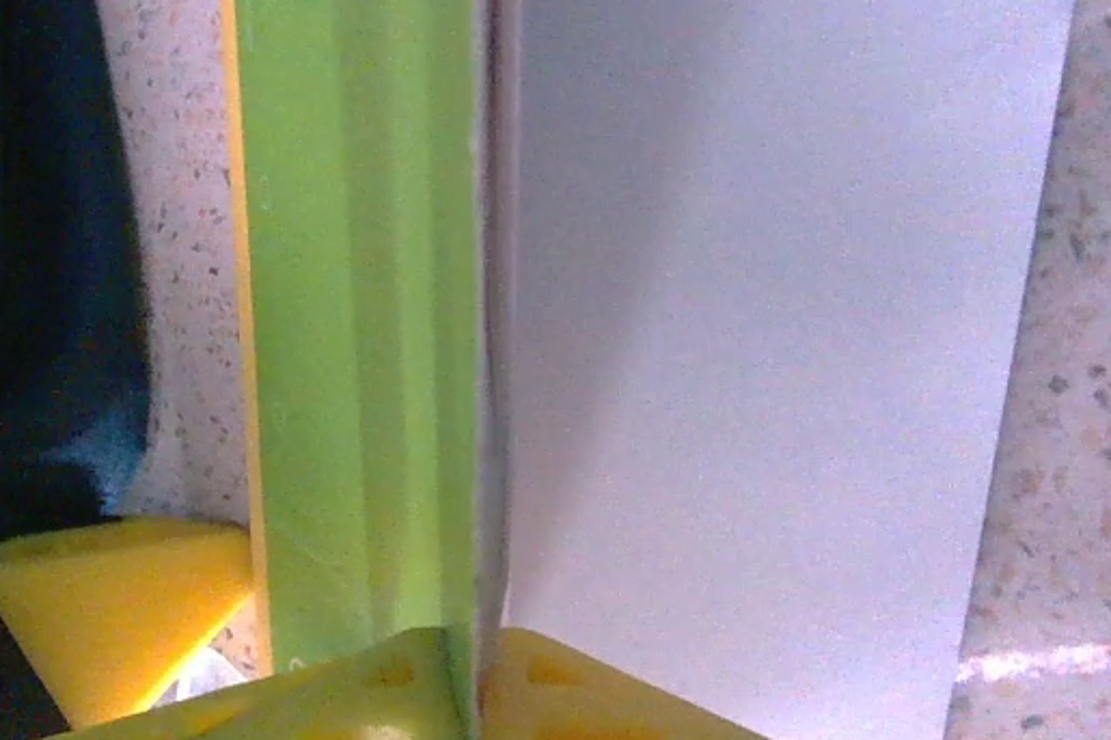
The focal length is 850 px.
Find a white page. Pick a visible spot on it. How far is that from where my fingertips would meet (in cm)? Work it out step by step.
Where the fingertips would meet: at (473, 676), depth ≈ 9.3 cm
White page: at (794, 42), depth ≈ 12.5 cm
Forward = object depth - fingertip depth = 12.5 - 9.3 = 3.2 cm
Right of the fingertips ≈ 4.9 cm
Down from the fingertips ≈ -8.2 cm
Total distance = √(forward² + right² + down²) = √(3.2² + 4.9² + (-8.2)²) = 10.1 cm
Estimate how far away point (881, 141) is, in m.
0.122
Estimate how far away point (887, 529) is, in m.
0.133
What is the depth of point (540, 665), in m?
0.081
